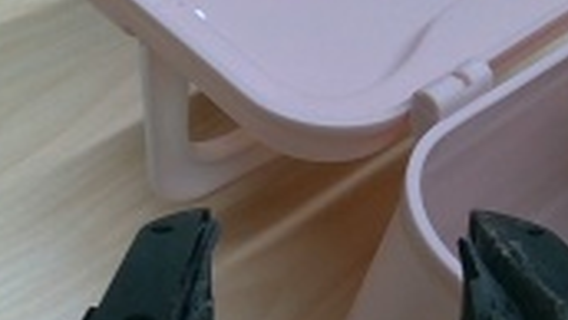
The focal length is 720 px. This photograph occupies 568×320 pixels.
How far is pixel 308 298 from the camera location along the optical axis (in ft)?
0.888

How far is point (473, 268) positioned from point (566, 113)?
0.147 meters

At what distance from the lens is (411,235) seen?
0.485 feet

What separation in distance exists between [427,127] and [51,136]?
187 millimetres

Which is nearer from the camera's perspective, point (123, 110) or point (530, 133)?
point (530, 133)

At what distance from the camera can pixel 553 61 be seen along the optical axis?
18.1 cm

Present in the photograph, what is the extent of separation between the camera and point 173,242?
0.094 metres

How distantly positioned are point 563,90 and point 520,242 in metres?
0.126

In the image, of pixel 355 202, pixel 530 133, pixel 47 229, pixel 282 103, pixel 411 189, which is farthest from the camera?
pixel 355 202

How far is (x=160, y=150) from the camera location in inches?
9.58

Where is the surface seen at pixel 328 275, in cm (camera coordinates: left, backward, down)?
(-1.7, -27.8, 4.5)

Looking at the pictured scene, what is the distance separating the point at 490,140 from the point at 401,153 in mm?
133

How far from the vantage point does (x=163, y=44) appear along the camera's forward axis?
19.8cm

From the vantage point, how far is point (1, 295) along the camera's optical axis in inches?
9.95

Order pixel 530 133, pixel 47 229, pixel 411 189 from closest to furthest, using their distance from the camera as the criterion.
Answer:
pixel 411 189, pixel 530 133, pixel 47 229

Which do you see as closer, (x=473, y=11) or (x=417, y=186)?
(x=417, y=186)

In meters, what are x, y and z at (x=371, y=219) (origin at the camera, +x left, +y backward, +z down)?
(-0.036, -0.299, 0.025)

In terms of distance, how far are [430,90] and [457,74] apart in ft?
0.033

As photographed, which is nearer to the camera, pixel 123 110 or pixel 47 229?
pixel 47 229

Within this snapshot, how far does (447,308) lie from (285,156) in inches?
6.70

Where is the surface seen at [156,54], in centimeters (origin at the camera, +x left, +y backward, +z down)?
(3.7, -21.3, -3.0)

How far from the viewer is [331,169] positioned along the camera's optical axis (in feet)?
1.024

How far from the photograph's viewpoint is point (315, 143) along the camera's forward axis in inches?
6.89
